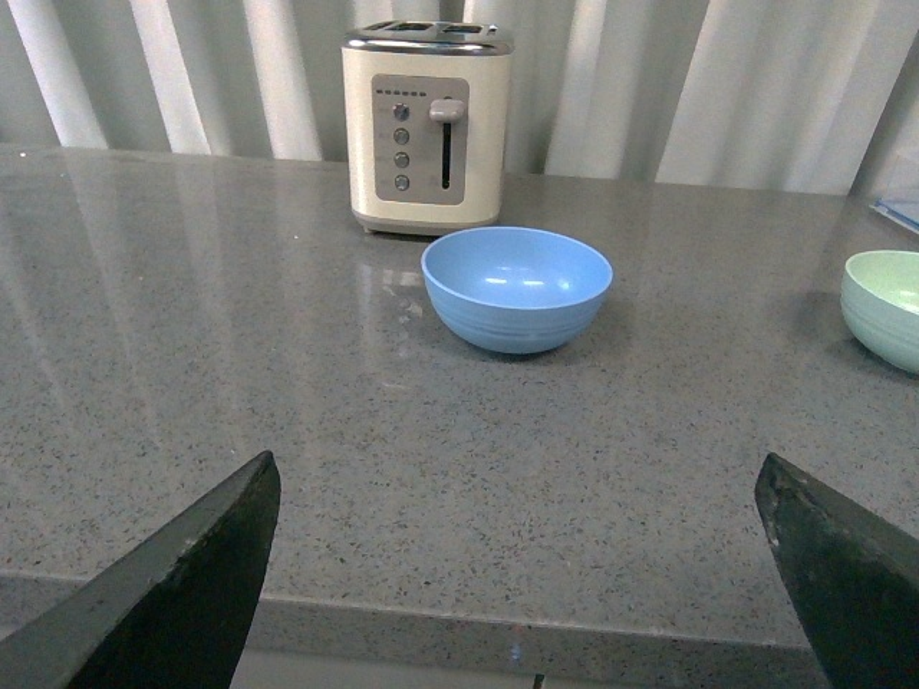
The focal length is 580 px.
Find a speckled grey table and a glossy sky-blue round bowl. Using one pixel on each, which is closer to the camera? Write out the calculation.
Speckled grey table: pixel (217, 361), depth ≈ 38.4 cm
Glossy sky-blue round bowl: pixel (517, 287), depth ≈ 46.6 cm
Comparison: 38.4 < 46.6
Closer to the camera: speckled grey table
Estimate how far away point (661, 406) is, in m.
0.36
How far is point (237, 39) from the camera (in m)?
0.75
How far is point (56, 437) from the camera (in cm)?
31.5
